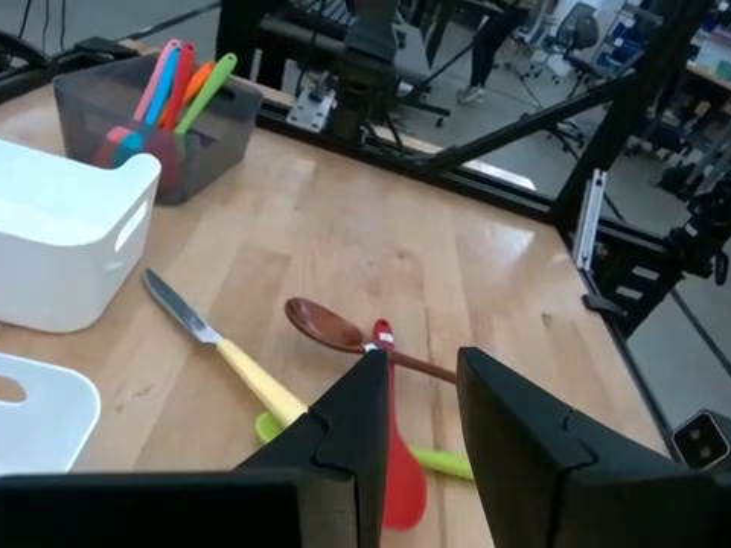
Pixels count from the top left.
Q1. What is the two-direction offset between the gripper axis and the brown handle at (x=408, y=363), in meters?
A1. Right: 0.02m and down: 0.14m.

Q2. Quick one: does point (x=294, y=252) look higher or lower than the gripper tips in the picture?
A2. Higher.

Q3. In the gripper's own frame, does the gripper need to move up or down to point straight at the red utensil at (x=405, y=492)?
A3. Down.

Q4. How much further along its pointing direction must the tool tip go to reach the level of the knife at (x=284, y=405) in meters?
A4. ~0.17m.

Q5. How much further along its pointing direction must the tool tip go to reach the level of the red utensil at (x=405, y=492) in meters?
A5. ~0.13m.

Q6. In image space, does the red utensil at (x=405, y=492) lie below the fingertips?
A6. Yes.

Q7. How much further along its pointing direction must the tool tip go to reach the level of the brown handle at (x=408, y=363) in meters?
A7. ~0.25m.

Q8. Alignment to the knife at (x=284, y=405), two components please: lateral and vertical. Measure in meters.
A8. Left: 0.07m and down: 0.13m.

